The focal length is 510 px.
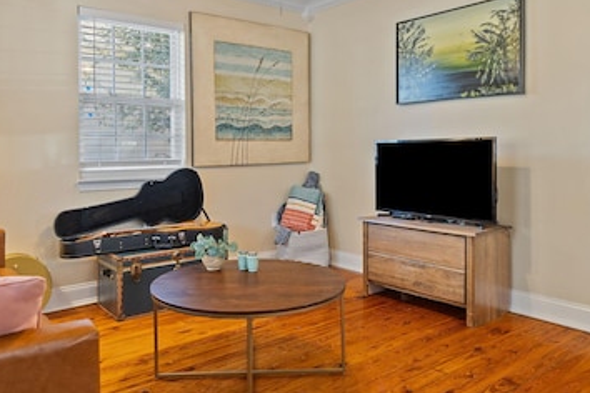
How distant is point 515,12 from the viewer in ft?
10.8

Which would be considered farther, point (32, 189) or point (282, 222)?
point (282, 222)

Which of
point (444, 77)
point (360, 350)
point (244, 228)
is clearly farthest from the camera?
point (244, 228)

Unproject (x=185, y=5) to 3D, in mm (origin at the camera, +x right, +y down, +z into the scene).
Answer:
(-892, -1557, 3989)

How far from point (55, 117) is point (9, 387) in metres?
2.61

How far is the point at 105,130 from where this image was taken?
3710mm

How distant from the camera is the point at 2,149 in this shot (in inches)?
128

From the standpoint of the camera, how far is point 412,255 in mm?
3545

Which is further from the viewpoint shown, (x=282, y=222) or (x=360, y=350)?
(x=282, y=222)

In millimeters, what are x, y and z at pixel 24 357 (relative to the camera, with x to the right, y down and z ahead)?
(-666, 390, 1267)

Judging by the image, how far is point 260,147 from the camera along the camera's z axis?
450cm

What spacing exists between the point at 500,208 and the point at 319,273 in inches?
62.1

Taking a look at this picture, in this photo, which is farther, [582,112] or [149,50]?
[149,50]

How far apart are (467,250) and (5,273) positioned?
2666 mm

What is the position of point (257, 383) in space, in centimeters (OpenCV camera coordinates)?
(-18, 87, 250)

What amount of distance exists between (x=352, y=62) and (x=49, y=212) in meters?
2.74

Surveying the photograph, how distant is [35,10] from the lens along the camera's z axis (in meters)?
3.30

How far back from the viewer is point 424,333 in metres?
3.15

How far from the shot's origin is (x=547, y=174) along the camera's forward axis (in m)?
3.29

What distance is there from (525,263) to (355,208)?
1.51m

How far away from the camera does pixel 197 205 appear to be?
406 centimetres

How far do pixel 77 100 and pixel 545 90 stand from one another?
314cm

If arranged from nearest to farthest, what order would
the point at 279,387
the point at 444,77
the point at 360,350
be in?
the point at 279,387
the point at 360,350
the point at 444,77
